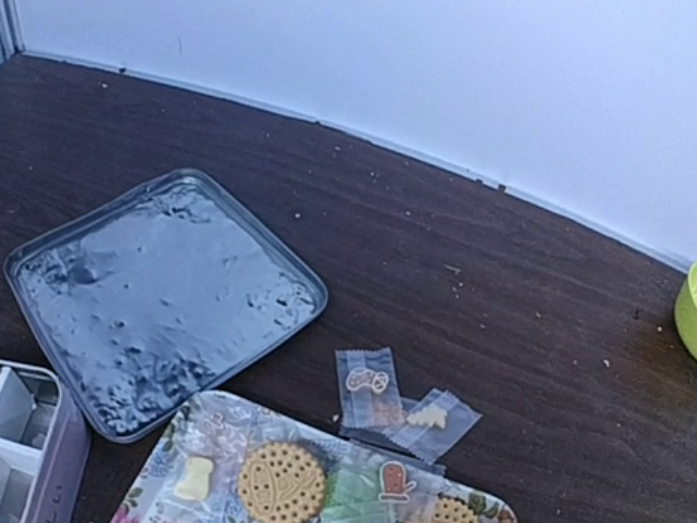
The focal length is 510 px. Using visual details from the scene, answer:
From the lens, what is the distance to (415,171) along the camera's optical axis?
48.3cm

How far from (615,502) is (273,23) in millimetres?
518

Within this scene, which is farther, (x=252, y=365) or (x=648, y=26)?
(x=648, y=26)

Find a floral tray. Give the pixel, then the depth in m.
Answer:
(136, 522), 0.233 m

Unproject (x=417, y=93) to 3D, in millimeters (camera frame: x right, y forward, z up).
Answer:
(70, 485, 167)

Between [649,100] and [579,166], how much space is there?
0.333 feet

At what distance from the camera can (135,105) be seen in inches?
19.55

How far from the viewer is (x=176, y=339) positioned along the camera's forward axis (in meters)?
0.320

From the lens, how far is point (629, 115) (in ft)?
1.365

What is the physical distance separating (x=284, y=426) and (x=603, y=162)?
1.290 ft

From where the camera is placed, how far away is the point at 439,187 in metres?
0.472

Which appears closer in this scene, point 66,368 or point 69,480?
point 69,480

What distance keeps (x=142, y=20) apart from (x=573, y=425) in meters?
0.600

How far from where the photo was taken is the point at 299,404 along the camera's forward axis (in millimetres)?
306

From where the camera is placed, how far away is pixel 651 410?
34.2 centimetres

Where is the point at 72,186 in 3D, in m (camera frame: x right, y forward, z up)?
(-0.244, 0.402, 0.070)

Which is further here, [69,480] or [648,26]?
[648,26]

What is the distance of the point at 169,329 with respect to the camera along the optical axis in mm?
324
